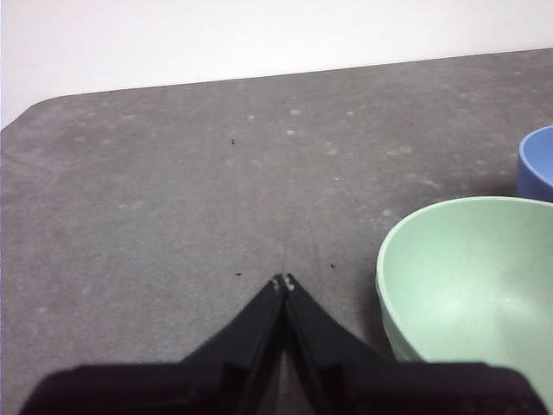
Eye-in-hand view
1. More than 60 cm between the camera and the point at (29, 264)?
no
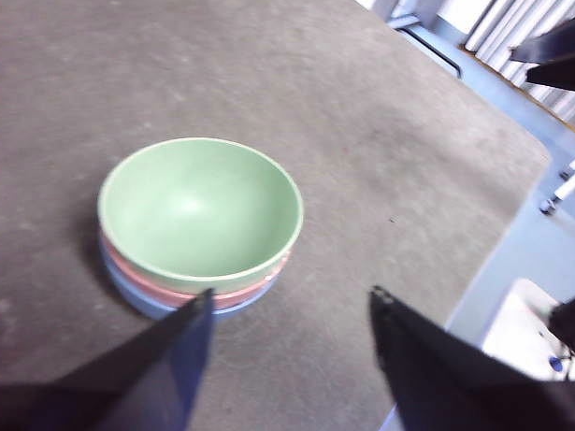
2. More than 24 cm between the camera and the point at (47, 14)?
yes
